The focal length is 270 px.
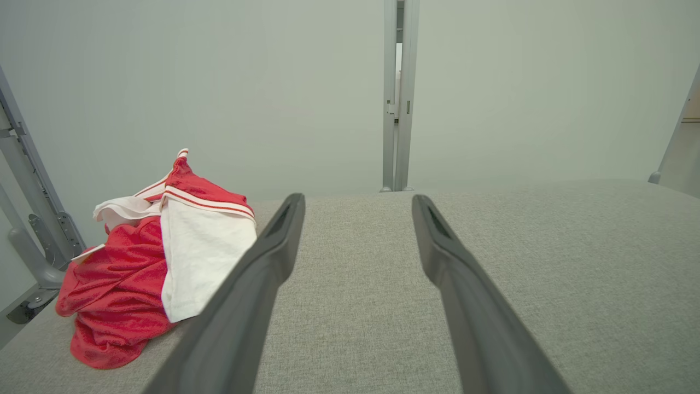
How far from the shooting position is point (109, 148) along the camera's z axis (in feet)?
2.386

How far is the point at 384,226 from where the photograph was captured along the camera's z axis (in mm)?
390

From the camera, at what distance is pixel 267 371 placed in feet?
0.704

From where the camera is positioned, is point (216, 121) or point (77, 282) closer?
point (77, 282)

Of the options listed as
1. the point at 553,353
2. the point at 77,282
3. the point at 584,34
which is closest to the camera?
the point at 553,353

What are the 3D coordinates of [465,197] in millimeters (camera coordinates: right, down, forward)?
(208, 17, 478)

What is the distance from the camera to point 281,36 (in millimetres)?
657

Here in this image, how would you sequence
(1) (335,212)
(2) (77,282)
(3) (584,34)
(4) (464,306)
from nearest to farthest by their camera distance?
(4) (464,306)
(2) (77,282)
(1) (335,212)
(3) (584,34)

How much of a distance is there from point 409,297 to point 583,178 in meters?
0.968

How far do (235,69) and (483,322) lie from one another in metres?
0.772

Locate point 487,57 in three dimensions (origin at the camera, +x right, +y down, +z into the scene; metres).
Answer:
(0.372, -0.353, 0.710)

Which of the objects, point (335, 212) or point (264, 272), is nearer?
point (264, 272)

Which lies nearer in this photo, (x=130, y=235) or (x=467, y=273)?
(x=467, y=273)

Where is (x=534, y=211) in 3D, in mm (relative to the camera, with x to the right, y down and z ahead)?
(293, 38, 417)

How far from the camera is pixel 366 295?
277 millimetres

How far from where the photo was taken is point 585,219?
1.289 ft

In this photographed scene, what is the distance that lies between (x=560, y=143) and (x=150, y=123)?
122.0 cm

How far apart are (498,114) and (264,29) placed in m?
0.680

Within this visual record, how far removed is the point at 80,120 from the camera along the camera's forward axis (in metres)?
0.689

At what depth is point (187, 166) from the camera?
326 mm

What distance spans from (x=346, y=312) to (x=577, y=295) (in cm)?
23.7

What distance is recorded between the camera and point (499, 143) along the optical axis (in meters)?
0.812

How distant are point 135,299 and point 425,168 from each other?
748 millimetres
